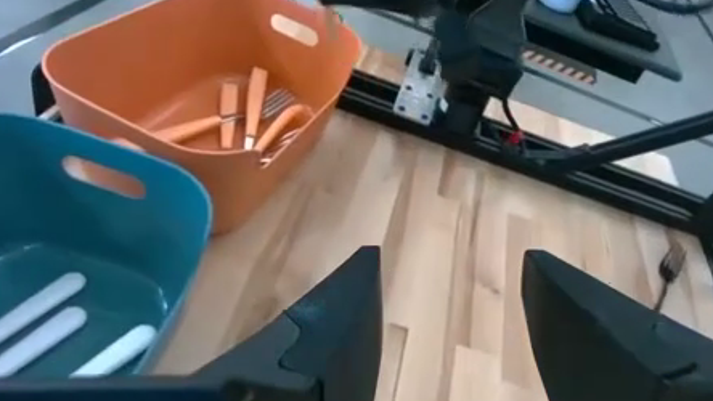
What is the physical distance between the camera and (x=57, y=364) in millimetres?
371

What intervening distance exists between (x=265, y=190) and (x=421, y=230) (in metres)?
0.165

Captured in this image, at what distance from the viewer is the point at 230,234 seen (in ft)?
1.593

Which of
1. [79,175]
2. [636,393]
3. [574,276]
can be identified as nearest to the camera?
[636,393]

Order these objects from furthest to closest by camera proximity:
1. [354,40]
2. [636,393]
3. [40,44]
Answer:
[40,44] > [354,40] > [636,393]

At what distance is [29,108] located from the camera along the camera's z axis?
1696mm

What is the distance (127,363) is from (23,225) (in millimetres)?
134

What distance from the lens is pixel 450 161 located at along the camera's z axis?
2.091 ft

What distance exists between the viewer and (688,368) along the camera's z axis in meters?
0.057

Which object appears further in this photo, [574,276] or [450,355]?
[450,355]

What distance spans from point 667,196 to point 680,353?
2.357ft

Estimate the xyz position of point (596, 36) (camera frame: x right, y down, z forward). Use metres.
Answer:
(0.439, -0.301, 0.899)

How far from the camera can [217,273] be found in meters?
0.454

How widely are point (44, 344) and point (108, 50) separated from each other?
249 mm

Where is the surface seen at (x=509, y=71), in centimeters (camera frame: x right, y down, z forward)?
(17.2, -14.5, 56.5)

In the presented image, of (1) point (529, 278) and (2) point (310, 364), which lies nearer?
(2) point (310, 364)

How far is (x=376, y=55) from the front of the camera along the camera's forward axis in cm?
75.1

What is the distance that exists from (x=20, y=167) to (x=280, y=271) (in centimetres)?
20.7

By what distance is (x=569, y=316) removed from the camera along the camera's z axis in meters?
0.080

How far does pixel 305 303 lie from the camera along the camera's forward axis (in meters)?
0.080

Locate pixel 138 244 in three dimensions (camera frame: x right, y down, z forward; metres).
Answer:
(-0.163, 0.033, 0.412)

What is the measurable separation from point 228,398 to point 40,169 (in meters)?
0.409

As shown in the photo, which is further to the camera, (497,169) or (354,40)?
(497,169)
